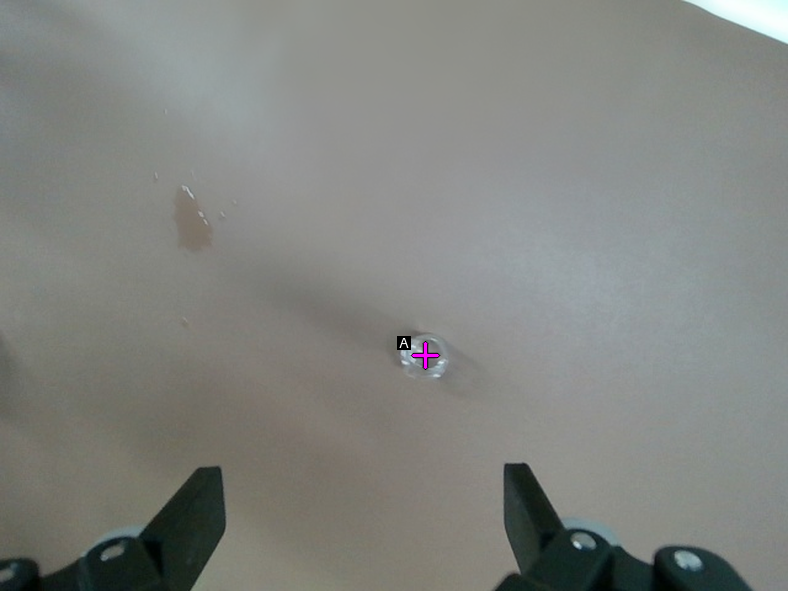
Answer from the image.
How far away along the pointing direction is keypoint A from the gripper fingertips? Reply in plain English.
Around 42.5 cm forward.
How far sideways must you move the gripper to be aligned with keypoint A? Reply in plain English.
Should be 5.0 cm right.
